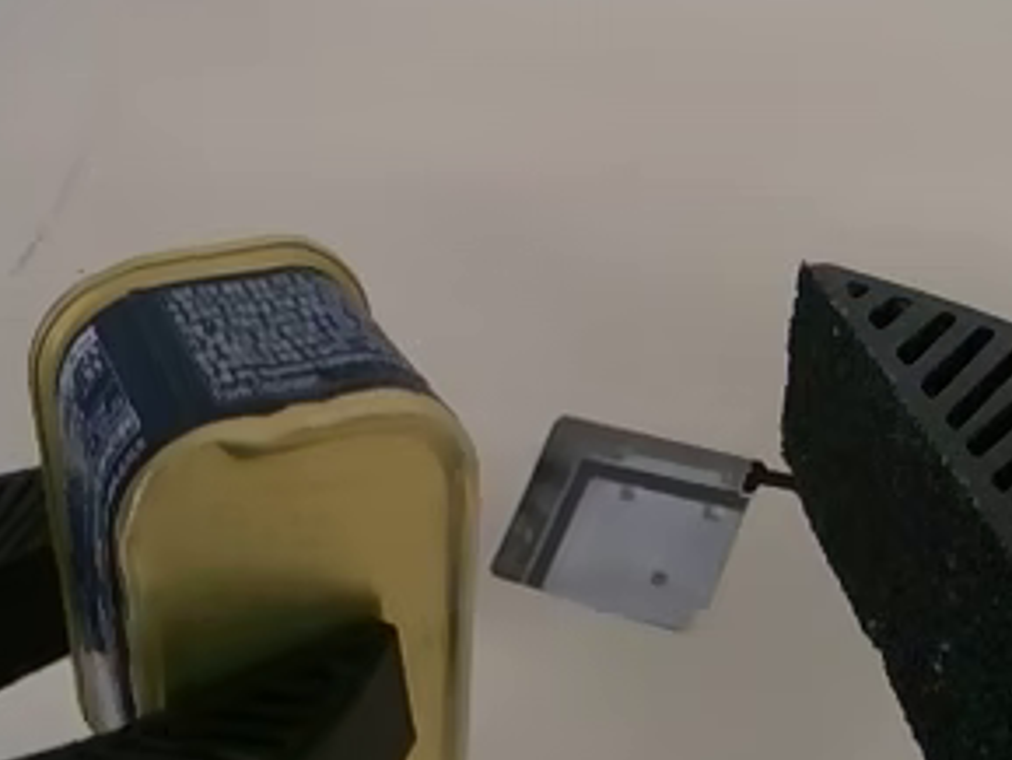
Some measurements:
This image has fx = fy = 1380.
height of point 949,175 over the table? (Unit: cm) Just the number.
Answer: 0.0
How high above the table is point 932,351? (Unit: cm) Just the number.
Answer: 23.9
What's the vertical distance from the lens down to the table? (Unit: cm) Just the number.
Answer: 33.1
